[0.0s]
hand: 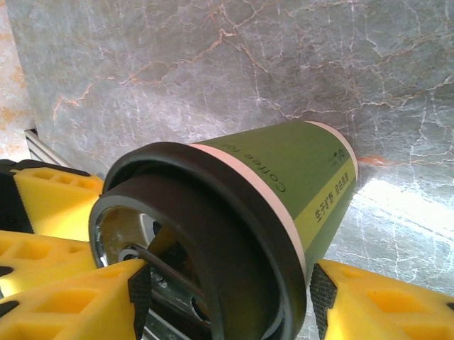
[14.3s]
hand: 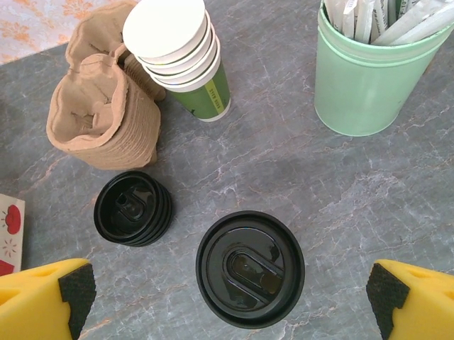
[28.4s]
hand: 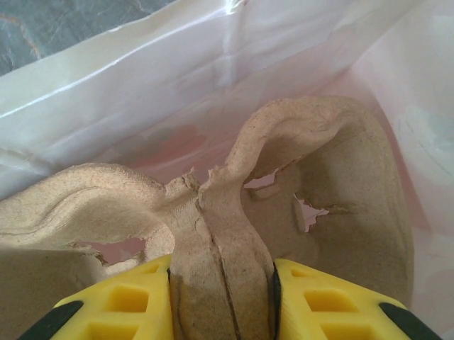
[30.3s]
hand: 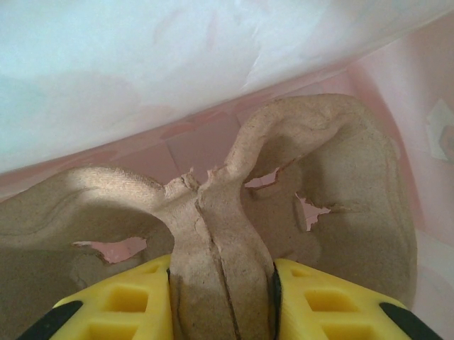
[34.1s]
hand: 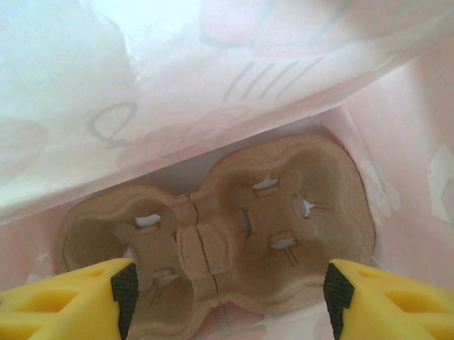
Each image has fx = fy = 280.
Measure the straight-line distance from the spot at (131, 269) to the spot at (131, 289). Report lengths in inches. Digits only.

0.3

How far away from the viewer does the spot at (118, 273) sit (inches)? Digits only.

3.1

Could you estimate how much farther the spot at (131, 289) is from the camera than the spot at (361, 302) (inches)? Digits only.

0.8

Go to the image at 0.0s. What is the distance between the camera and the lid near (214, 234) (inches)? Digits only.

2.9

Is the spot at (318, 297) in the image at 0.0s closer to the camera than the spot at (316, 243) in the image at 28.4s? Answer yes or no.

yes

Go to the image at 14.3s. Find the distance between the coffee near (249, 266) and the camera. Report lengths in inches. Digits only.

8.4

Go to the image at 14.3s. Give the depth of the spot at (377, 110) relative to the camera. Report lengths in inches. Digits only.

11.6

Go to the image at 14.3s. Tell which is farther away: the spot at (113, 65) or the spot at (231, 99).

spot at (231, 99)

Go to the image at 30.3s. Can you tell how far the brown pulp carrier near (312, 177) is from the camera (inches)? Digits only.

5.4

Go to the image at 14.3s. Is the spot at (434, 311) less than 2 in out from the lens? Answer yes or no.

no

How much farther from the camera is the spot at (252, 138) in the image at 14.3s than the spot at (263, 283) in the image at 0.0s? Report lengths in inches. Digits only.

12.0

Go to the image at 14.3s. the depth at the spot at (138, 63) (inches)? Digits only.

13.6

